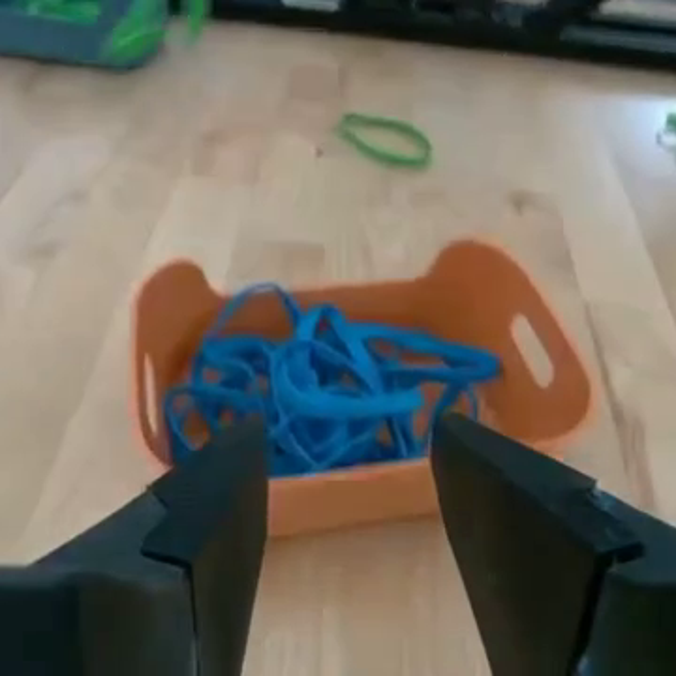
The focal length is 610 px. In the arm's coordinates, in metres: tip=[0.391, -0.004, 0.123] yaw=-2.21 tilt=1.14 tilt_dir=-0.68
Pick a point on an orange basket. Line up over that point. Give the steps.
Orange basket: at (466, 301)
Where the gripper would land: (303, 674)
Gap right in the picture ≈ 0.069 m
Gap up in the picture ≈ 0.137 m
Picture right, in the arm's axes = (cos(yaw), sin(yaw)) = (cos(-2.21), sin(-2.21)) = (-0.597, -0.803)
Picture up, in the arm's axes = (-sin(yaw), cos(yaw)) = (0.803, -0.597)
Move = gap right · picture right + gap up · picture up = 0.069 · (-0.597, -0.803) + 0.137 · (0.803, -0.597) = (0.069, -0.137) m
Goal = tip + move = (0.391, -0.004) + (0.069, -0.137) = (0.460, -0.141) m
Distance to move = √(0.069² + (-0.137)²) = 0.153 m
Lined up before the move (within 0.02 m)? 0.153 ≥ 0.02, so no
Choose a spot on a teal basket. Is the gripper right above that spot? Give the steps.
Teal basket: at (111, 38)
Where the gripper would land: (303, 674)
Gap right in the picture ≈ -0.138 m
Gap up in the picture ≈ 0.395 m
Picture right, in the arm's axes = (cos(yaw), sin(yaw)) = (cos(-2.21), sin(-2.21)) = (-0.597, -0.803)
Picture up, in the arm's axes = (-sin(yaw), cos(yaw)) = (0.803, -0.597)
Move = gap right · picture right + gap up · picture up = -0.138 · (-0.597, -0.803) + 0.395 · (0.803, -0.597) = (0.400, -0.125) m
Goal = tip + move = (0.391, -0.004) + (0.400, -0.125) = (0.791, -0.129) m
Distance to move = √(0.400² + (-0.125)²) = 0.419 m
Lined up (within 0.02 m)? 0.419 ≥ 0.02, so no
